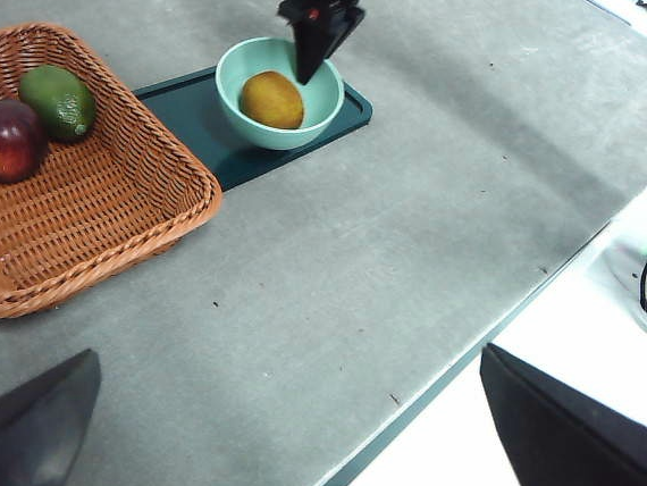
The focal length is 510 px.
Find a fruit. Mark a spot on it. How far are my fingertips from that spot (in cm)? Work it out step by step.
Where the fingertips would meet: at (296, 360), depth ≈ 12.3 cm
Fruit: at (271, 99), depth ≈ 50.9 cm
Forward = object depth - fingertip depth = 50.9 - 12.3 = 38.6 cm
Right of the fingertips ≈ -2.1 cm
Down from the fingertips ≈ -16.5 cm
Distance = √(forward² + right² + down²) = √(38.6² + (-2.1)² + (-16.5)²) = 42.0 cm
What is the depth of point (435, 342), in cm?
43.3
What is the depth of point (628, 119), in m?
0.71
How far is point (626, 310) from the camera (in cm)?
48.9
